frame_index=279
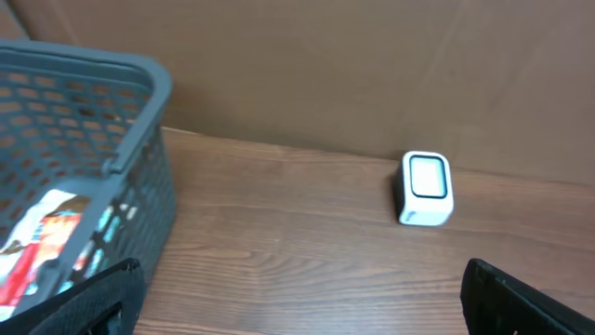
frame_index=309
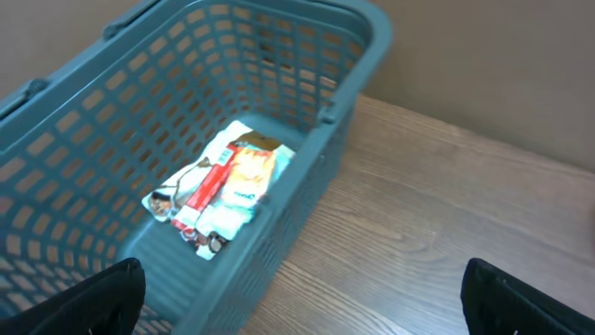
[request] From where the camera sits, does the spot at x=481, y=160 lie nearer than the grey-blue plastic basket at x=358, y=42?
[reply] no
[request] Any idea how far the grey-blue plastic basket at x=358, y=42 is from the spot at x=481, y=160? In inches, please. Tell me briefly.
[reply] That's roughly 13.6 inches.
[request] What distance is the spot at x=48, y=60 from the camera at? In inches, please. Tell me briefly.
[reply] It's 17.8 inches away.
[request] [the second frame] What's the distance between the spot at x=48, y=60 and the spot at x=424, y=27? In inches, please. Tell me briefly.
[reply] Roughly 23.1 inches.
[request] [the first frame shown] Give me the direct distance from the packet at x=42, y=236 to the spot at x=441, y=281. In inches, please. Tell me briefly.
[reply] Roughly 22.8 inches in a straight line.
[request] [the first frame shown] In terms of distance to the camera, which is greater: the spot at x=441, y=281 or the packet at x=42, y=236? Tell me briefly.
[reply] That's the spot at x=441, y=281.
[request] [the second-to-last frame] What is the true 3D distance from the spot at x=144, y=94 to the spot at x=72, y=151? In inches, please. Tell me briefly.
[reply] Best guess: 8.3 inches.
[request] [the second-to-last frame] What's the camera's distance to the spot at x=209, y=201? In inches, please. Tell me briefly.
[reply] It's about 22.6 inches away.
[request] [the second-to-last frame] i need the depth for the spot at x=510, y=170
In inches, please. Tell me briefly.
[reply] I'd say 26.6 inches.
